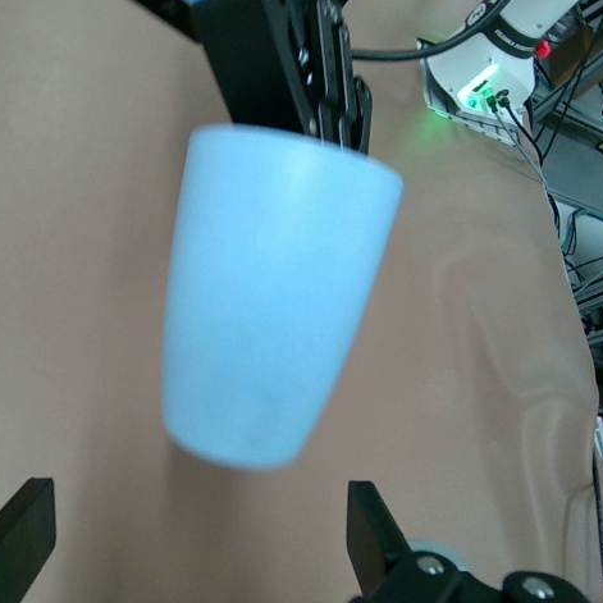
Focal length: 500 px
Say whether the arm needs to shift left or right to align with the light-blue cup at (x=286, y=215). right
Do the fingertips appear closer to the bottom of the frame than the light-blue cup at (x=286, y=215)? yes
